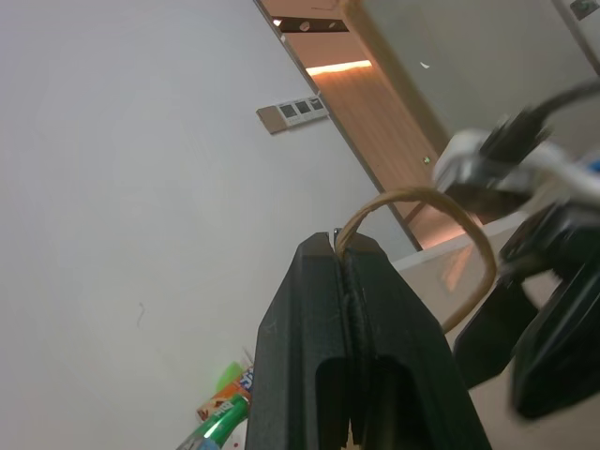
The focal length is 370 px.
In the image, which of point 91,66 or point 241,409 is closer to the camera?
point 241,409

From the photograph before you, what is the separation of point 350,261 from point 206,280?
0.783m

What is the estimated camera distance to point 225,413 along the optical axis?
1.844 ft

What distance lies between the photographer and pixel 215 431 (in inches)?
21.02

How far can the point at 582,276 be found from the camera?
11.4 cm

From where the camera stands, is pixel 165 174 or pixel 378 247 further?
pixel 165 174

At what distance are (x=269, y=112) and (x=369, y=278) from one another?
3.801 feet

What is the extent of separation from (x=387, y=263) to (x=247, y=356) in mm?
792

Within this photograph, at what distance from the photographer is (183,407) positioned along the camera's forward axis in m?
0.681

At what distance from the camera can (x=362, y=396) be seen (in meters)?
0.062

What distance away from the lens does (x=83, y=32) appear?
0.868 meters

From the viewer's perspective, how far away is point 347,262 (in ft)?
0.249

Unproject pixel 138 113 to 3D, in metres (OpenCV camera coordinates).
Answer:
(-0.386, -0.266, 0.871)

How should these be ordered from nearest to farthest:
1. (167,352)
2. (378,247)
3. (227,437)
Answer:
(378,247)
(227,437)
(167,352)

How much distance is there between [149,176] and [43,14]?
449mm

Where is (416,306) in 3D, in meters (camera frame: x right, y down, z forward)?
(0.021, 0.015, 0.067)

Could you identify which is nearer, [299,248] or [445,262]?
[299,248]

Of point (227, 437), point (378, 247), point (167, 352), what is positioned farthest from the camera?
point (167, 352)

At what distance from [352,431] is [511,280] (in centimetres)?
12.7

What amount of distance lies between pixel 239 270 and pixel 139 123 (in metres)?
0.420

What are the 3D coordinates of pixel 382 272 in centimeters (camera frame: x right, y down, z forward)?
(1.6, 0.9, 7.2)

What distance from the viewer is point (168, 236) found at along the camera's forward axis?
809mm

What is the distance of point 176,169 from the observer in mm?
876
